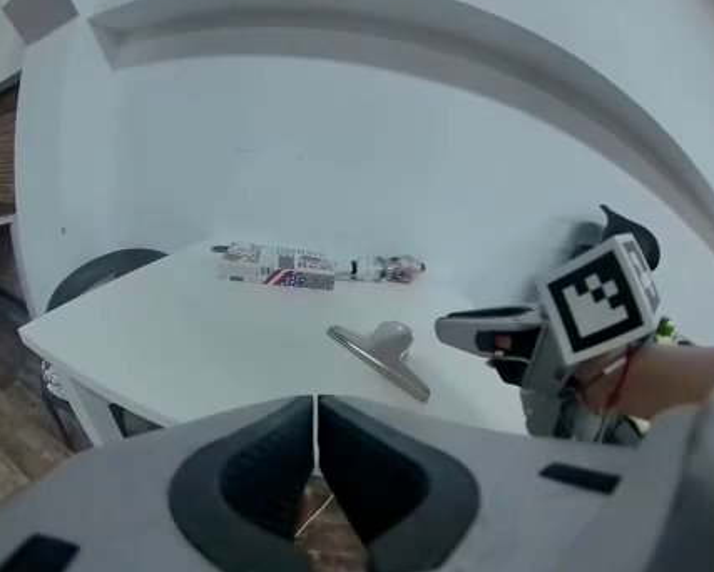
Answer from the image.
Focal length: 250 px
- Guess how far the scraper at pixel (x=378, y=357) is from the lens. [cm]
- 36.5 cm
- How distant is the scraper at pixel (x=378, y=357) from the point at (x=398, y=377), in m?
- 0.041 m
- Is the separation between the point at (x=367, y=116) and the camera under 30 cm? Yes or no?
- no
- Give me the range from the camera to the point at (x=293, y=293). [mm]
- 506 mm
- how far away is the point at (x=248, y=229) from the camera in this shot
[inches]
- 27.9 in
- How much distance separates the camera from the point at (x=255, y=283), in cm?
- 50.5 cm
